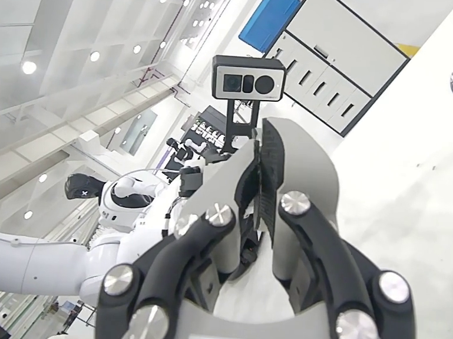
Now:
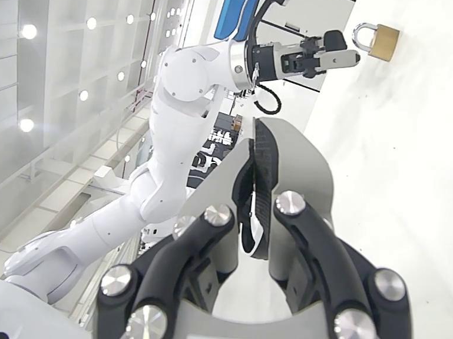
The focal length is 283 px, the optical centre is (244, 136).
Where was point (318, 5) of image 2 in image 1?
[356, 39]
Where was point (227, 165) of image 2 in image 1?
moved
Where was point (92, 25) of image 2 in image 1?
out of view
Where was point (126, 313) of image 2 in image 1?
on the gripper
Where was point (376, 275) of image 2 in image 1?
on the gripper
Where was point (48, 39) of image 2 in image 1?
out of view
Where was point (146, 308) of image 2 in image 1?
on the gripper
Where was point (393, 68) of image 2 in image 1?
out of view
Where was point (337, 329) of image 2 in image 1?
on the gripper
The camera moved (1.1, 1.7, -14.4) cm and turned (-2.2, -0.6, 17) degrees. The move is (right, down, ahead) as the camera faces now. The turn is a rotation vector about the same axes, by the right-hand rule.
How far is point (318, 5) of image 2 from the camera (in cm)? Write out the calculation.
In image 1: (356, 39)
Lens distortion: small
With the camera's turn undone = (356, 39) rotated by (2.2, 0.6, -17) degrees = (326, -3)
Disparity in x = 326 - 318 = 8 px, too small to triangulate
Depth: about 205.8 cm
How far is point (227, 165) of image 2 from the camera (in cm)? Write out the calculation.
In image 1: it moved, so can't triangulate
Depth: about 11.0 cm
